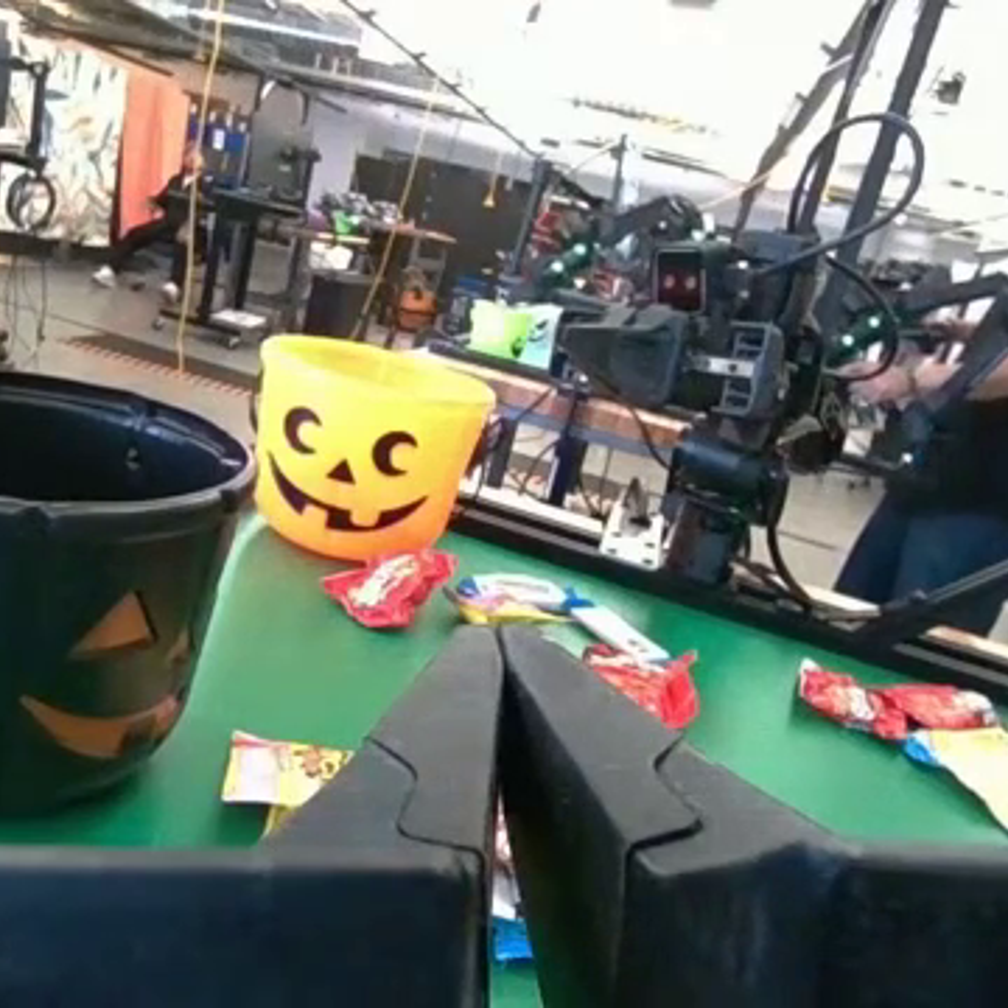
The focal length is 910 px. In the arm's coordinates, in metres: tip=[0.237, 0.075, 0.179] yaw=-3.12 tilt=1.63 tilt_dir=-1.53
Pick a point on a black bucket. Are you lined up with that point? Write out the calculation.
Black bucket: at (7, 505)
Spot straight below the gripper: below the image
Error right in the image ~ -0.125 m
Error up in the image ~ 0.157 m
Image right, in the arm's axes = (cos(yaw), sin(yaw)) = (cos(-3.12), sin(-3.12)) = (-1.000, -0.022)
Image up, in the arm's axes = (-sin(yaw), cos(yaw)) = (0.022, -1.000)
Move = error right * image right + error up * image up = -0.125 * (-1.000, -0.022) + 0.157 * (0.022, -1.000) = (0.128, -0.154) m
Goal = tip + move = (0.237, 0.075) + (0.128, -0.154) = (0.365, -0.079) m
Length of the move = sqrt(0.128**2 + (-0.154)**2) = 0.200 m
Lined up (within 0.02 m)? 0.200 >= 0.02, so no
